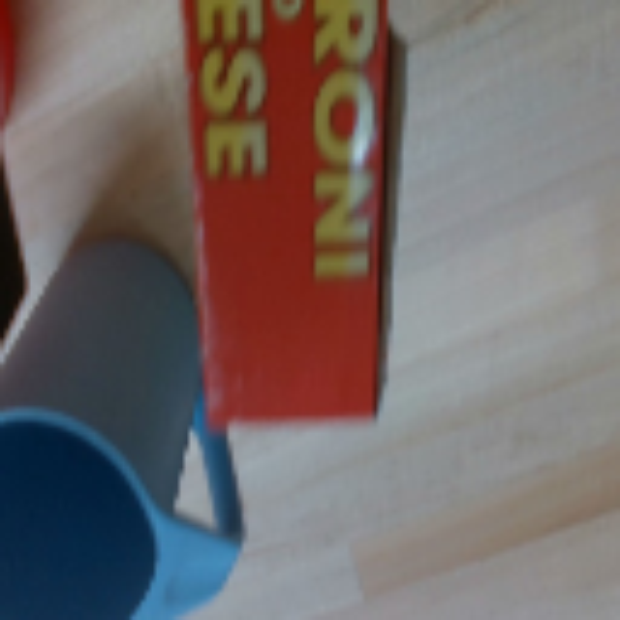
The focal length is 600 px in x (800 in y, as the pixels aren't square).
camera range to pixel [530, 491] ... 0.319 metres
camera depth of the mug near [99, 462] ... 0.268 metres
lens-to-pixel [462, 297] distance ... 0.284 metres
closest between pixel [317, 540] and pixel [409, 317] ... Pixel [409, 317]
